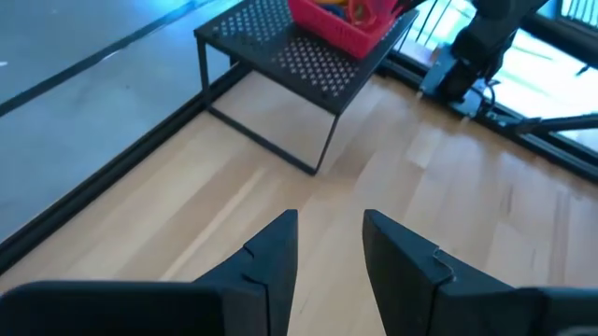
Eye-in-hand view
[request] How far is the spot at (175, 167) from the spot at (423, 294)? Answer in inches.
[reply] Approx. 17.9in.
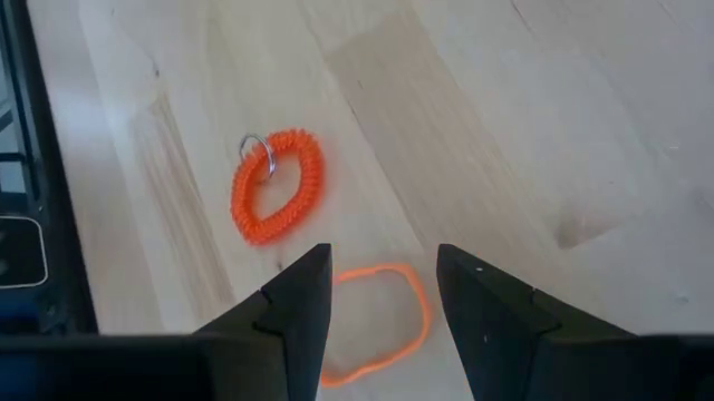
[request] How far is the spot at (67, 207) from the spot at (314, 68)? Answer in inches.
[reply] Approx. 7.2in.
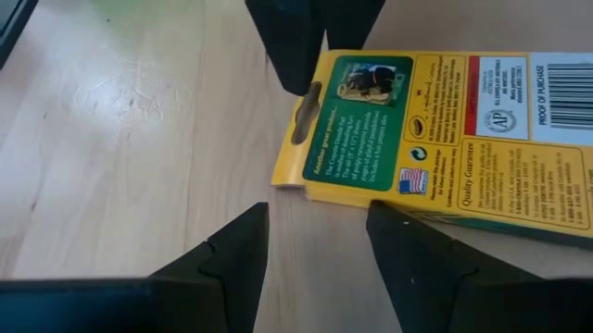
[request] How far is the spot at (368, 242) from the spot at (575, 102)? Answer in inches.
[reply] Approx. 3.1in.
